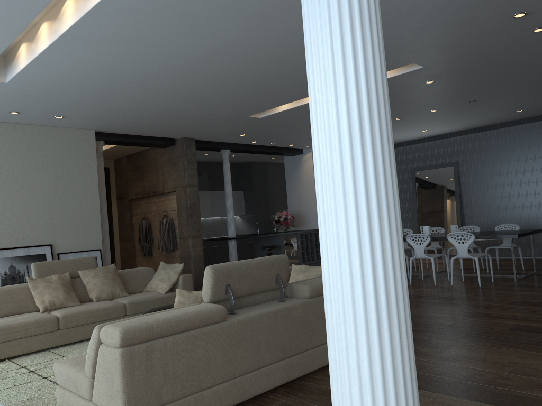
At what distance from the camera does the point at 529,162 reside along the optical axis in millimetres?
10015

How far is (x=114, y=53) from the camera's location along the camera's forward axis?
4651 millimetres

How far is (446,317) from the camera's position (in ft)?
17.1

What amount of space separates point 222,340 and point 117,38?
9.63 ft

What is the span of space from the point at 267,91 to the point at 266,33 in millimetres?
1964

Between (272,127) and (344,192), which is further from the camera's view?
(272,127)

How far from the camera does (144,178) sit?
33.6ft

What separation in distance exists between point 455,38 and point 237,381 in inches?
162

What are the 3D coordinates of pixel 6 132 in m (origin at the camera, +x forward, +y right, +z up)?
(6.95, -3.92, 1.05)

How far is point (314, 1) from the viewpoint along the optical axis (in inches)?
37.9

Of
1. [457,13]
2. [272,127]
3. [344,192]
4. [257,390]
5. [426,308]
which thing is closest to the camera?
[344,192]

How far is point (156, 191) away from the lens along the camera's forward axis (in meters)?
9.92

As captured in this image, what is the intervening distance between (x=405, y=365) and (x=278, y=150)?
34.9 ft

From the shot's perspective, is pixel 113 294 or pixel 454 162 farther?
pixel 454 162

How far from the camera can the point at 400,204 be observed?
40.0 ft

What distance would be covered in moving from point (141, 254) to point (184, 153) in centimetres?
279

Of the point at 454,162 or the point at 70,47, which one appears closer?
the point at 70,47

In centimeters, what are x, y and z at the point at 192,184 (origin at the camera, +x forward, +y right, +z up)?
(922, -154, 36)

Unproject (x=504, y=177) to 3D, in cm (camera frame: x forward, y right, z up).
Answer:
(1037, 516, 57)

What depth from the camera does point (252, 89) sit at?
6279 millimetres

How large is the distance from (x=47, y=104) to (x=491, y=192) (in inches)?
358

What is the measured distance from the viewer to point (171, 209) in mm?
9735

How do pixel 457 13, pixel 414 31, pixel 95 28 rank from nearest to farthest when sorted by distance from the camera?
pixel 95 28 → pixel 457 13 → pixel 414 31
